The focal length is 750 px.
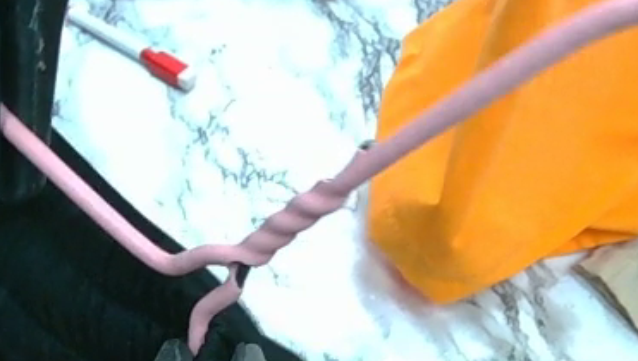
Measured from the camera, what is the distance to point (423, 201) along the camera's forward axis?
1.075 ft

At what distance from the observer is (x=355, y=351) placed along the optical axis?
370 mm

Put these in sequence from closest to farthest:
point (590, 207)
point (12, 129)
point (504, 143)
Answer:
point (12, 129) < point (504, 143) < point (590, 207)

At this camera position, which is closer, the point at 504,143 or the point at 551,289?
the point at 504,143

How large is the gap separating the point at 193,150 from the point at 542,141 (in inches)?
7.84

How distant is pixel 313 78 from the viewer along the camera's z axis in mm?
501

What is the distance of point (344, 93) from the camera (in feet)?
1.624

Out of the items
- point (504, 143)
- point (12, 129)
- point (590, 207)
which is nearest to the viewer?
point (12, 129)

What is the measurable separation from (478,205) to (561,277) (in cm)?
11.8

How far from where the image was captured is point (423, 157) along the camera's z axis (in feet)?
1.108

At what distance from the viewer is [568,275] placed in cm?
41.9

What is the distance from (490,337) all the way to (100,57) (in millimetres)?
301

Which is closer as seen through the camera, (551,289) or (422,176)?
(422,176)

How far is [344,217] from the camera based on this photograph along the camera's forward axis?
42.6 cm

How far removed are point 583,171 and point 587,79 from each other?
0.159 feet

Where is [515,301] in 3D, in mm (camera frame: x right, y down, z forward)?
(104, 65, 403)

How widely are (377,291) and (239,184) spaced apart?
102mm

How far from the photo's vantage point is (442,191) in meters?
0.320

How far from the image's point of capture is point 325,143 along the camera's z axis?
46.3 cm

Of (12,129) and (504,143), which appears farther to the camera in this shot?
(504,143)

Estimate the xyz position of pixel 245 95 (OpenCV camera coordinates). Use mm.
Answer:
(-48, -53, 482)

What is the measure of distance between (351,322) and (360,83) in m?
0.183

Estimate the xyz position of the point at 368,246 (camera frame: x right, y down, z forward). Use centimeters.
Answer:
(2.7, 3.7, 41.5)
